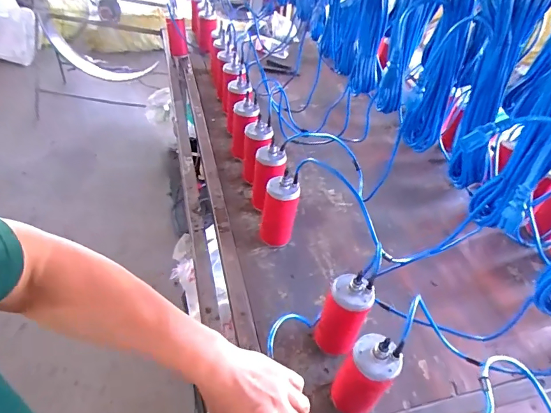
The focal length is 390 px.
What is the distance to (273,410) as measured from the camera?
43.7cm

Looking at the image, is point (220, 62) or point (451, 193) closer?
point (451, 193)

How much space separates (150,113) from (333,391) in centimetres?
199.5

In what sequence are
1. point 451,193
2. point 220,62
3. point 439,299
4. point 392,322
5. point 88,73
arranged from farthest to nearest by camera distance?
point 88,73
point 220,62
point 451,193
point 439,299
point 392,322

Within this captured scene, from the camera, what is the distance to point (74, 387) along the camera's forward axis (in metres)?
1.464

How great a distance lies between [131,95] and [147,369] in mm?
1650

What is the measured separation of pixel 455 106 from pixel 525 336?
1.773ft

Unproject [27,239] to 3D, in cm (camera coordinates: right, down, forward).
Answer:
(-25.2, 3.3, 40.0)

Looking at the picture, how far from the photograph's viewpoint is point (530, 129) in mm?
503

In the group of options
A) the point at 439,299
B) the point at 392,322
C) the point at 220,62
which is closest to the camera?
the point at 392,322

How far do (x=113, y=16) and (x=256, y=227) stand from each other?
189.1cm

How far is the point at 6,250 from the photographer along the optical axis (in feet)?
1.192

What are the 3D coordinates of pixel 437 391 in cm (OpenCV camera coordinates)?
(30.9, 35.3, 74.2)

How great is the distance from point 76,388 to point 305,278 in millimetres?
1108

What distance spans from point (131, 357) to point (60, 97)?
1623mm

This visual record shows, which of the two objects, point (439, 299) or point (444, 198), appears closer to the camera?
point (439, 299)

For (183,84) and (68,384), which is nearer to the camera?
(68,384)

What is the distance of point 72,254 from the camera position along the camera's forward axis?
0.415m

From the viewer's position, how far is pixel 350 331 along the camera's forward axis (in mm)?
733

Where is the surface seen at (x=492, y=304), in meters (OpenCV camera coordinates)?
(0.544, 0.246, 0.977)

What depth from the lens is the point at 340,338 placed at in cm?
74.0

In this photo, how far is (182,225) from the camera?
2.213 meters

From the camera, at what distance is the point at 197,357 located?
450 mm
